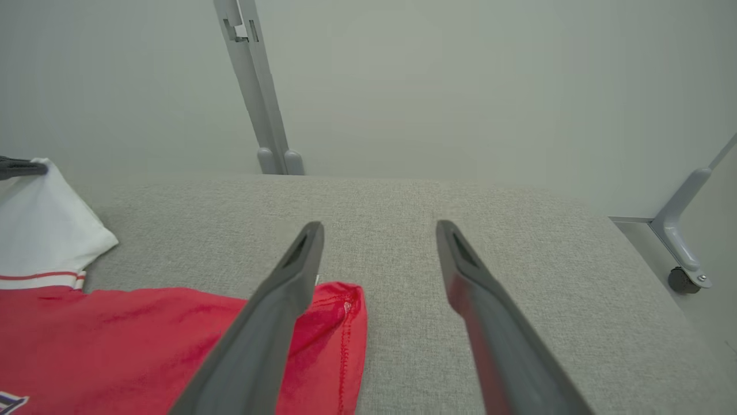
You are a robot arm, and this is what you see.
For this image, determine the depth of the spot at pixel (149, 264). Answer: 25.8 cm from the camera.
What's the depth to the spot at pixel (675, 337)? Answer: Approximately 21.4 cm.
Looking at this photo, what's the depth of the spot at pixel (306, 264)? Answer: 8.7 cm or so.
How far does the camera sit from the spot at pixel (333, 349)? Answer: I'd estimate 18.9 cm.
From where this photo was taken, how far away is the spot at pixel (202, 114)? Answer: Somewhere near 64.2 cm.
Give me the range from the camera to the spot at pixel (568, 343). Answer: It's roughly 20.9 cm from the lens.
Estimate how far from the lens the spot at pixel (556, 193) is. Answer: 36.5 cm or so.
Measure the spot at pixel (149, 264) to the spot at pixel (556, 193), straight line. Answer: The distance is about 46.6 cm.
